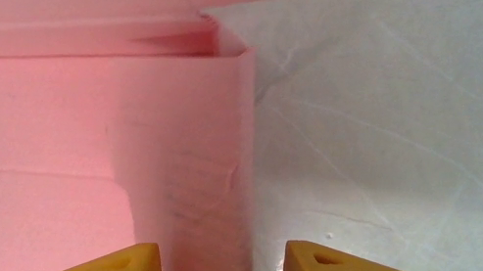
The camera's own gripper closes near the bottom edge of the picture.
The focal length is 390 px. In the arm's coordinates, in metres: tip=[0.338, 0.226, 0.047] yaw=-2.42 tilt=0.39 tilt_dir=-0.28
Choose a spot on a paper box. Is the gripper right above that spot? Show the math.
Paper box: at (78, 107)
Where the gripper would land: (240, 216)
Gap right in the picture ≈ -0.055 m
Gap up in the picture ≈ 0.035 m
Picture right, in the arm's axes = (cos(yaw), sin(yaw)) = (cos(-2.42), sin(-2.42)) = (-0.751, -0.661)
Picture up, in the arm's axes = (-sin(yaw), cos(yaw)) = (0.661, -0.751)
Move = gap right · picture right + gap up · picture up = -0.055 · (-0.751, -0.661) + 0.035 · (0.661, -0.751) = (0.064, 0.010) m
New position = tip + move = (0.338, 0.226) + (0.064, 0.010) = (0.402, 0.236) m
Distance to move = √(0.064² + 0.010²) = 0.065 m
Lined up (within 0.02 m)? 0.065 ≥ 0.02, so no
